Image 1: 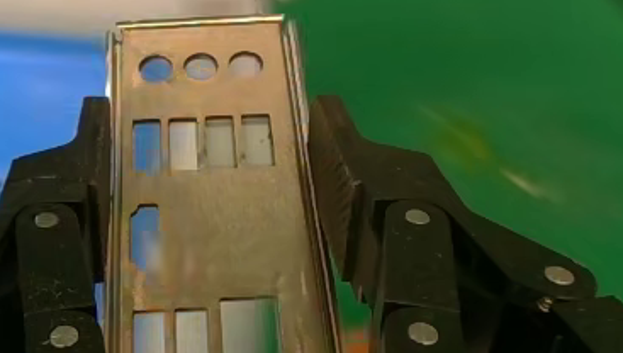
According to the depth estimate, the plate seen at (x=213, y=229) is 148 millimetres from the camera.
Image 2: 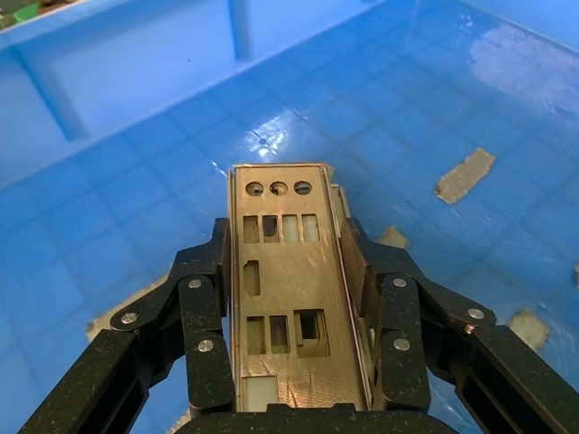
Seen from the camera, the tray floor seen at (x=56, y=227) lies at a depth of 183 millimetres.
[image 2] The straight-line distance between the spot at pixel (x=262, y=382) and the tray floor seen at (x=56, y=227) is 127 millimetres.
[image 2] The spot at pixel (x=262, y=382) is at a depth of 131 millimetres.
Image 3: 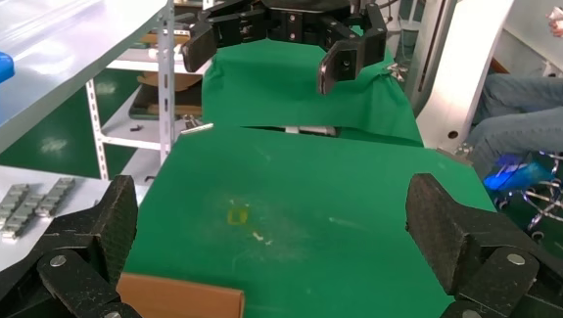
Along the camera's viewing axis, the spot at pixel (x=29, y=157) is 2024 millimetres out.
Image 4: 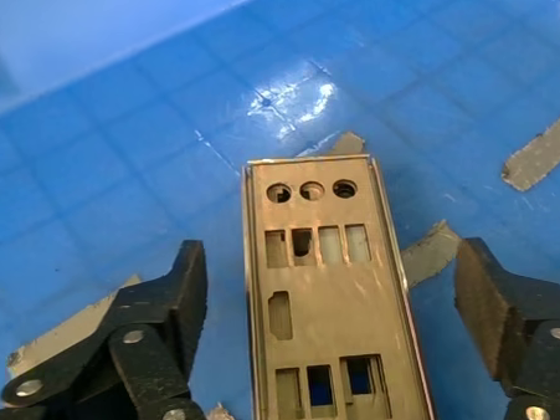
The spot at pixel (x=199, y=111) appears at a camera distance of 212 millimetres.
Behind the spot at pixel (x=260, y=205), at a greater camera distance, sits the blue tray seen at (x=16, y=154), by 31 millimetres.
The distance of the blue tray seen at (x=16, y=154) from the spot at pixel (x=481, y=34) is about 193 millimetres.
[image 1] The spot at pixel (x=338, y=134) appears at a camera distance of 148 millimetres.
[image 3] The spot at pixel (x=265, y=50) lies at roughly 1417 millimetres from the camera.
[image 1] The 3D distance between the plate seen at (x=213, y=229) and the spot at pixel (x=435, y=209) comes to 46 millimetres.
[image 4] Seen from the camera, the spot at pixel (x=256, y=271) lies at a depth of 158 millimetres.
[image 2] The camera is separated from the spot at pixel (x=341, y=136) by 218 millimetres.
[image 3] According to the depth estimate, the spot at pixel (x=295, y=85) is 1405 millimetres from the camera.
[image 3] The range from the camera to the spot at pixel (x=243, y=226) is 672 millimetres.
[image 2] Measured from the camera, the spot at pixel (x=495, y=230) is 185 millimetres away.
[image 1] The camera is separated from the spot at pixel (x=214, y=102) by 164 millimetres.
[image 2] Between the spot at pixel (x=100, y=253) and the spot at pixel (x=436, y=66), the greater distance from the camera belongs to the spot at pixel (x=436, y=66).
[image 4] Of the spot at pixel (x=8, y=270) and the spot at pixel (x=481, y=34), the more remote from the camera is the spot at pixel (x=481, y=34).
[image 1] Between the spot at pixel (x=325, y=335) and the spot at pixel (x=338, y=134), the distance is 38 millimetres.
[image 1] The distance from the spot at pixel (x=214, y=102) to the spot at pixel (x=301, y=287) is 46 millimetres.
